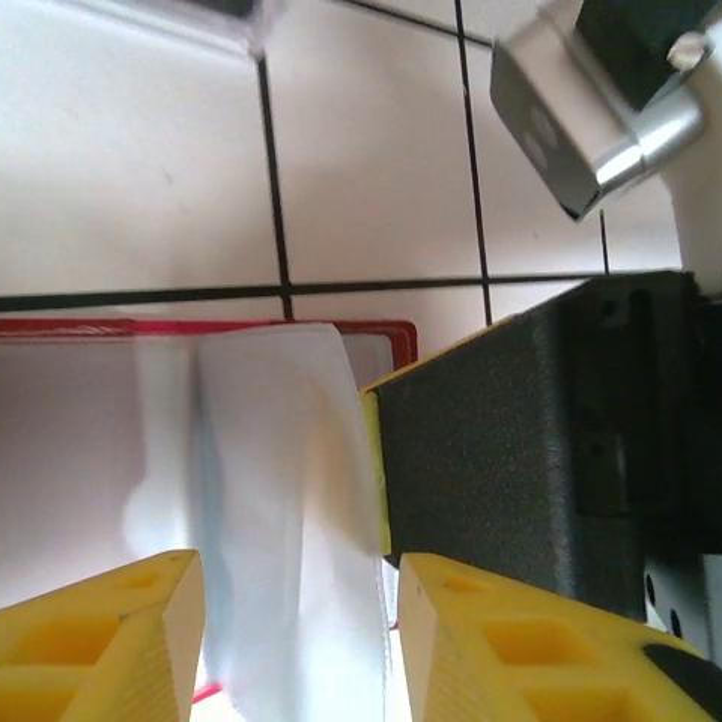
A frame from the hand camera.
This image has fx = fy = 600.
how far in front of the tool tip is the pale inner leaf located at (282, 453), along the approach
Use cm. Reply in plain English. The gripper's remaining advance to be level with the pale inner leaf located at (282, 453) is 2.3 cm.
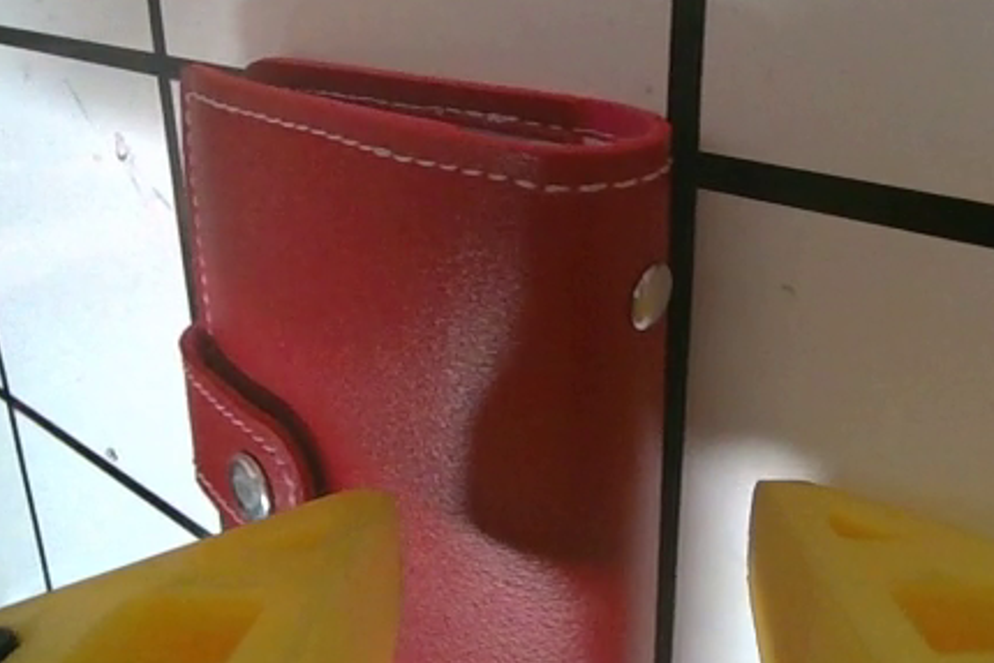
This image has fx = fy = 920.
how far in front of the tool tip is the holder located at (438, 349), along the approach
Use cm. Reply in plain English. The gripper's remaining advance to be level with the holder located at (438, 349) is 1.0 cm.
